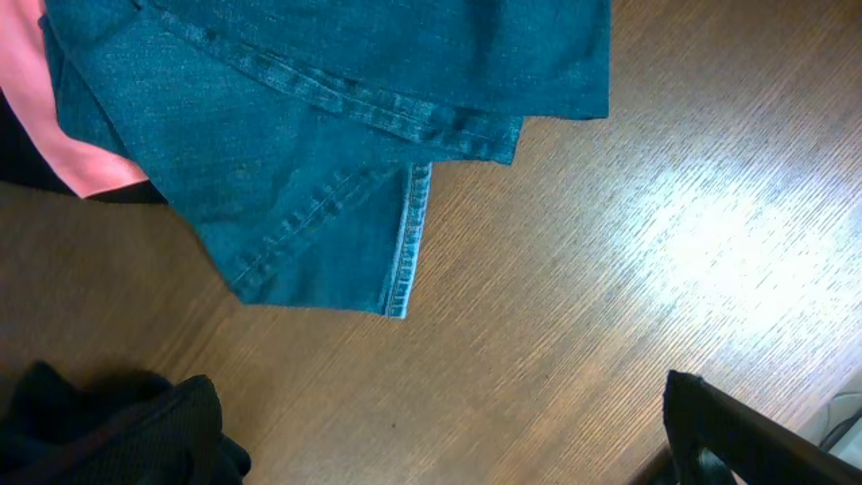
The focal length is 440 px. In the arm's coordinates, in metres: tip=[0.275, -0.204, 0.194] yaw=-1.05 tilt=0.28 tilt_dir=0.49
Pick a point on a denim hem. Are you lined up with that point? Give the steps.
Denim hem: pixel (420, 170)
Where the gripper would land: (426, 248)
Gap right in the image ~ -0.004 m
Gap up in the image ~ 0.052 m
Image right, in the arm's axes = (cos(yaw), sin(yaw)) = (cos(-1.05), sin(-1.05)) = (0.498, -0.867)
Image up, in the arm's axes = (-sin(yaw), cos(yaw)) = (0.867, 0.498)
Move = gap right * image right + gap up * image up = -0.004 * (0.498, -0.867) + 0.052 * (0.867, 0.498) = (0.043, 0.029) m
New position = tip + move = (0.275, -0.204) + (0.043, 0.029) = (0.318, -0.175) m
Length of the move = sqrt(0.043**2 + 0.029**2) = 0.052 m
Lined up (within 0.02 m)? 0.052 >= 0.02, so no
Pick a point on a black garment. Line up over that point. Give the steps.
Black garment: pixel (24, 169)
Where the gripper would land: (426, 248)
Gap right in the image ~ -0.220 m
Gap up in the image ~ 0.050 m
Image right, in the arm's axes = (cos(yaw), sin(yaw)) = (cos(-1.05), sin(-1.05)) = (0.498, -0.867)
Image up, in the arm's axes = (-sin(yaw), cos(yaw)) = (0.867, 0.498)
Move = gap right * image right + gap up * image up = -0.220 * (0.498, -0.867) + 0.050 * (0.867, 0.498) = (-0.066, 0.216) m
New position = tip + move = (0.275, -0.204) + (-0.066, 0.216) = (0.209, 0.012) m
Length of the move = sqrt((-0.066)**2 + 0.216**2) = 0.226 m
Lined up before moving (within 0.02 m)? 0.226 >= 0.02, so no
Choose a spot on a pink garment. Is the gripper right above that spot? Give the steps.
Pink garment: pixel (90, 169)
Where the gripper would land: (426, 248)
Gap right in the image ~ -0.183 m
Gap up in the image ~ 0.051 m
Image right, in the arm's axes = (cos(yaw), sin(yaw)) = (cos(-1.05), sin(-1.05)) = (0.498, -0.867)
Image up, in the arm's axes = (-sin(yaw), cos(yaw)) = (0.867, 0.498)
Move = gap right * image right + gap up * image up = -0.183 * (0.498, -0.867) + 0.051 * (0.867, 0.498) = (-0.047, 0.184) m
New position = tip + move = (0.275, -0.204) + (-0.047, 0.184) = (0.228, -0.020) m
Length of the move = sqrt((-0.047)**2 + 0.184**2) = 0.190 m
Lined up (within 0.02 m)? 0.190 >= 0.02, so no
